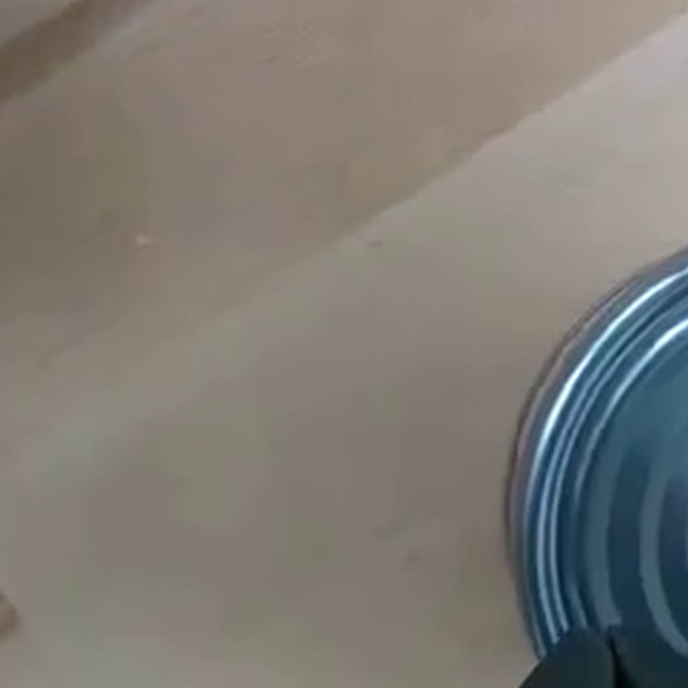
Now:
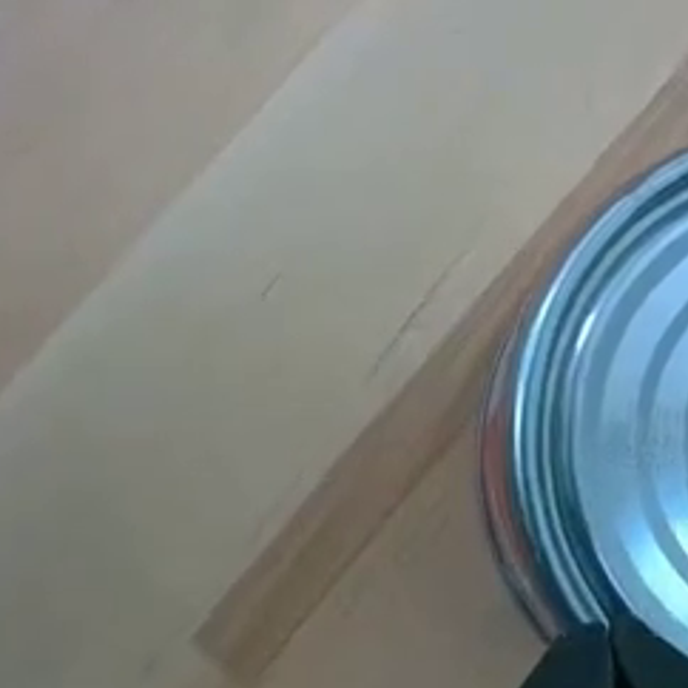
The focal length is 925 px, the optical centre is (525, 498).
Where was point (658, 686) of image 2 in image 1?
on the gripper
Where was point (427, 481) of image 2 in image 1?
out of view
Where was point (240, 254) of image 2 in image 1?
out of view
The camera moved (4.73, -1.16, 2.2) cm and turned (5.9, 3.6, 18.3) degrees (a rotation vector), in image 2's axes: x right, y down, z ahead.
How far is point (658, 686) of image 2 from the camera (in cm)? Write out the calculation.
Same point in image 1: it moves with the camera, so can't triangulate
Estimated depth ≈ 8.7 cm
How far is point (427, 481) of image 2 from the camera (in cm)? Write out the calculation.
Same point in image 1: out of view, so can't triangulate
Estimated depth ≈ 12.9 cm
